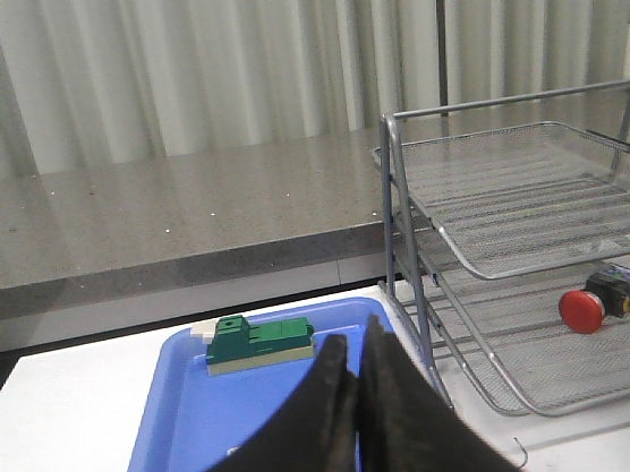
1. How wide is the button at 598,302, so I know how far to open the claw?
4.9 cm.
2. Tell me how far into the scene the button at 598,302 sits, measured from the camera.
56.5 cm.
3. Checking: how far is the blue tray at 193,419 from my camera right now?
55.7 cm.
